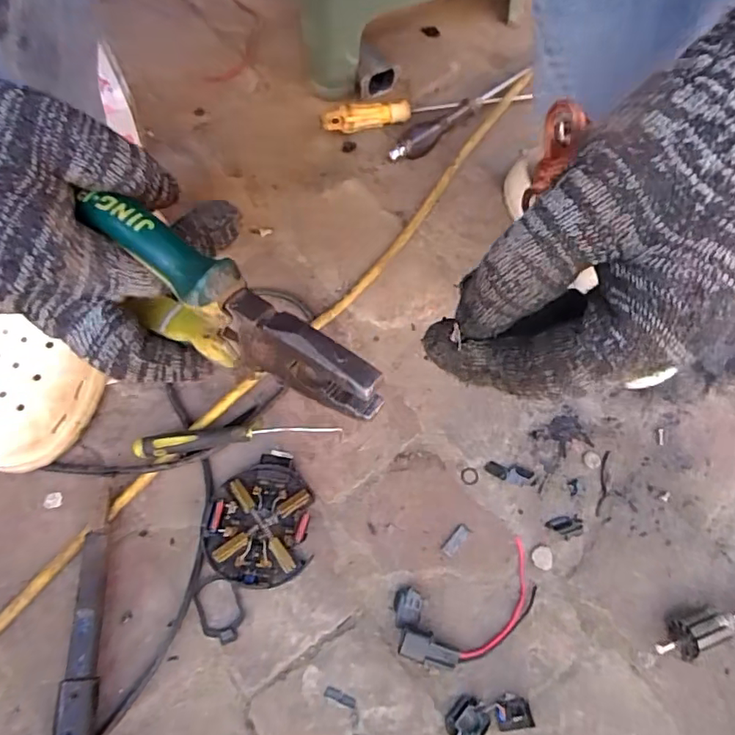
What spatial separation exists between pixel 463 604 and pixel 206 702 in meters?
0.20

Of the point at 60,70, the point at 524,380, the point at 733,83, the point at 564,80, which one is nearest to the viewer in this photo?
the point at 733,83

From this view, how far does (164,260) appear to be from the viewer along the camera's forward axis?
0.21 m

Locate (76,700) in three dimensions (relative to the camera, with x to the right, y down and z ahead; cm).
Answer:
(-18.9, 21.7, 35.4)

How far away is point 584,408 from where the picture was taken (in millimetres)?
488

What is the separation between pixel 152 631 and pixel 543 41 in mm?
480

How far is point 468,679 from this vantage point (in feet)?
1.27

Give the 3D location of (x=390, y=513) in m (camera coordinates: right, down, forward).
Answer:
(0.019, 0.117, 0.436)

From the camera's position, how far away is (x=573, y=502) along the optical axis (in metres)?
0.45

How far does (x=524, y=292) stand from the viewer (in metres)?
0.18

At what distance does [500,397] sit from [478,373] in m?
0.30

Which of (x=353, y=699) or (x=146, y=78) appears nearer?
(x=353, y=699)

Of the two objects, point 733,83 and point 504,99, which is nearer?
point 733,83

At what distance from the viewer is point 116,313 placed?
0.783 ft

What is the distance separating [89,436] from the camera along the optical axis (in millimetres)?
451

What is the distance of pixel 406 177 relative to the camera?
0.59 meters

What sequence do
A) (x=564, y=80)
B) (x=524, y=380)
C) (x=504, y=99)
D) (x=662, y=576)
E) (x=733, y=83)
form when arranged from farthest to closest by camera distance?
(x=504, y=99), (x=662, y=576), (x=564, y=80), (x=524, y=380), (x=733, y=83)

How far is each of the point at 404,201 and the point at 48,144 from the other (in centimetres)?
40.8

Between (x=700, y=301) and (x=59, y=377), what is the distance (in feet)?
1.38

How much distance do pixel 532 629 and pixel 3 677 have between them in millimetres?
377

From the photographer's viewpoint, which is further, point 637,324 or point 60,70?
point 60,70

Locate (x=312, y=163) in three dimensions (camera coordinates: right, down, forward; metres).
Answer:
(-0.059, -0.218, 0.584)

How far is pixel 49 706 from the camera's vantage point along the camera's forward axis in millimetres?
369
